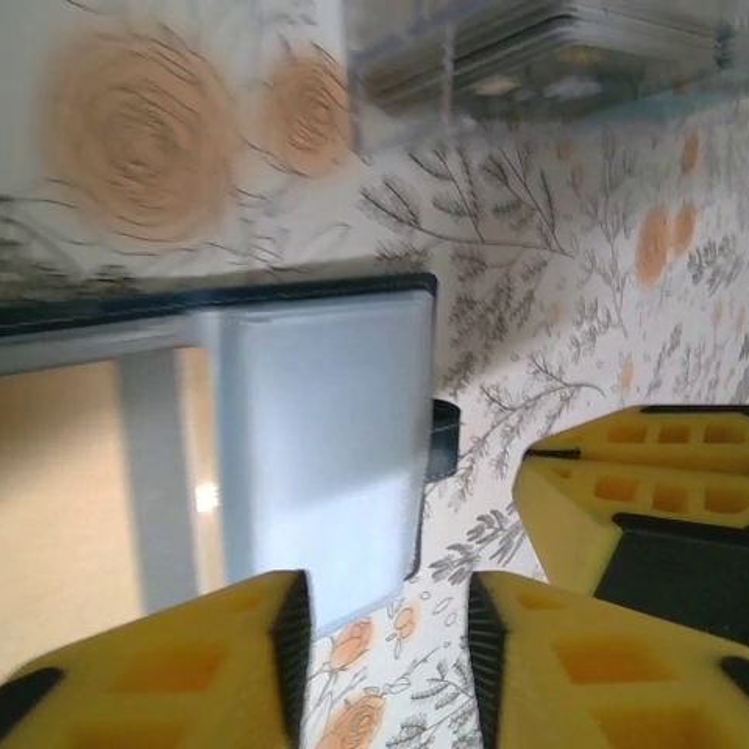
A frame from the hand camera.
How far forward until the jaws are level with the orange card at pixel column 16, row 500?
About 1.7 cm.

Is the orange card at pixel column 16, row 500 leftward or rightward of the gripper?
Left.

